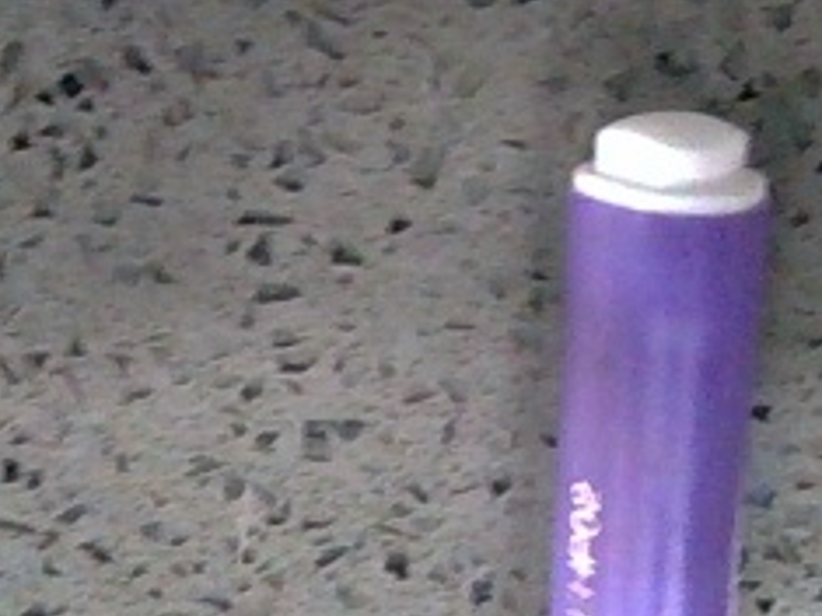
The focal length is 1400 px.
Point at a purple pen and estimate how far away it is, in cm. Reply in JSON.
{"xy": [669, 201], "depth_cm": 11.0}
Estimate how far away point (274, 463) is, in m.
0.12
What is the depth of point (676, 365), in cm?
11.2
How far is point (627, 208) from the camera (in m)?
0.11
